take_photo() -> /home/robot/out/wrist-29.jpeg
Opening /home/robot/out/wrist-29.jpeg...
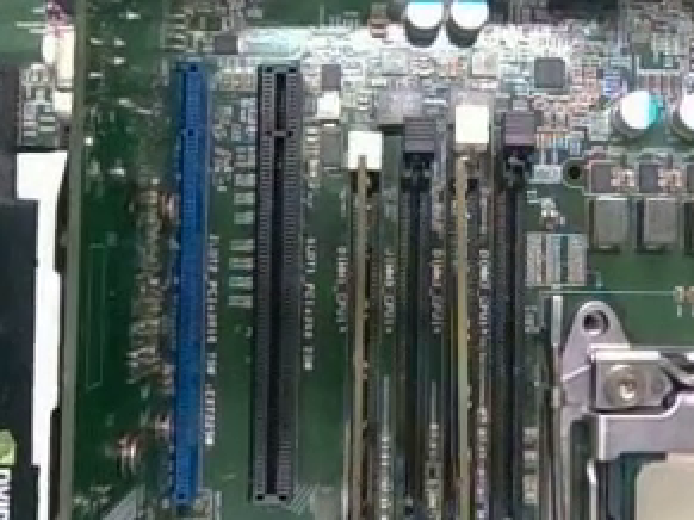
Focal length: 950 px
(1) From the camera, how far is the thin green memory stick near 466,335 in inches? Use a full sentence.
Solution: Relative to the camera, the thin green memory stick near 466,335 sits at a depth of 7.7 in.
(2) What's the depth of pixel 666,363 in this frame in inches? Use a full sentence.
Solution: Judging by eye, pixel 666,363 is 7.7 in from the camera.
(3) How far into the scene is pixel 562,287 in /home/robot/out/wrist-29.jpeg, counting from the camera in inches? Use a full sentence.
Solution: In camera coordinates, pixel 562,287 in /home/robot/out/wrist-29.jpeg has a depth of 7.9 in.
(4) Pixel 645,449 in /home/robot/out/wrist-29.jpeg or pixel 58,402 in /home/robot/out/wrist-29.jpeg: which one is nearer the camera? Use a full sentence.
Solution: Between pixel 645,449 in /home/robot/out/wrist-29.jpeg and pixel 58,402 in /home/robot/out/wrist-29.jpeg, the lens is nearest to pixel 58,402 in /home/robot/out/wrist-29.jpeg.
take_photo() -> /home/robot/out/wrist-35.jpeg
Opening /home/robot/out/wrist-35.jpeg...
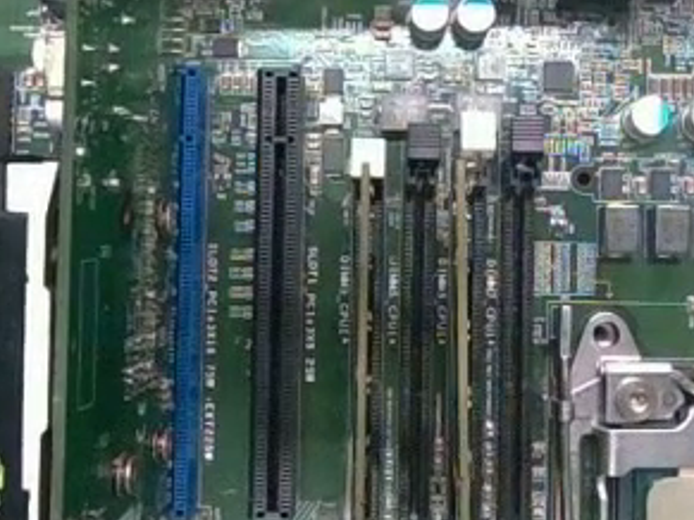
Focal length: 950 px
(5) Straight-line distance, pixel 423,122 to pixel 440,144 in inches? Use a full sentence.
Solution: Taking depth into account, pixel 423,122 and pixel 440,144 are 0.2 in apart.
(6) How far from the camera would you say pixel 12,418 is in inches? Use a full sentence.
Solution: Looking through the camera, pixel 12,418 is about 5.1 in away.
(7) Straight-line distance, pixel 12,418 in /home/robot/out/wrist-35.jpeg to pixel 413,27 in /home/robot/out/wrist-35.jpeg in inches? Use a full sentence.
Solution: Between pixel 12,418 in /home/robot/out/wrist-35.jpeg and pixel 413,27 in /home/robot/out/wrist-35.jpeg, the distance is 4.3 in.
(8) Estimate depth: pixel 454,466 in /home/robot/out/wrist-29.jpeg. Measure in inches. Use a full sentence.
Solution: Relative to the camera, pixel 454,466 in /home/robot/out/wrist-29.jpeg sits at a depth of 7.7 in.
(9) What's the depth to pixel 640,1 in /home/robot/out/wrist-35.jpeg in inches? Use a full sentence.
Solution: Along the camera's viewing axis, pixel 640,1 in /home/robot/out/wrist-35.jpeg is 7.6 in out.
